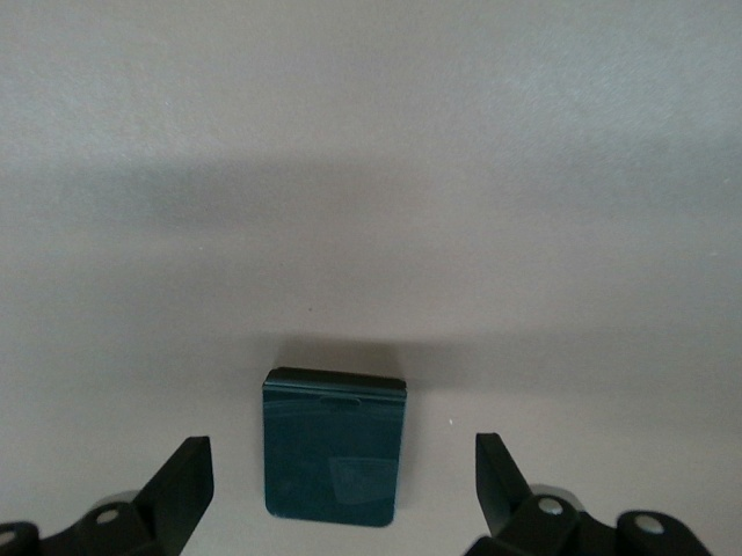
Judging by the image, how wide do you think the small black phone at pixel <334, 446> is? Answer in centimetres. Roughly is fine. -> approximately 7 cm
